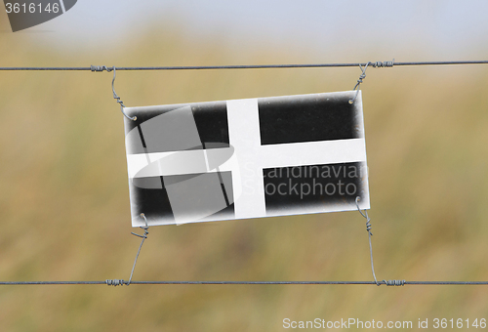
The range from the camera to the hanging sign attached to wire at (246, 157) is 600 mm.
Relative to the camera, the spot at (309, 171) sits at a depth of 600 mm.
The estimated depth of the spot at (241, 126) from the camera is 598 mm.
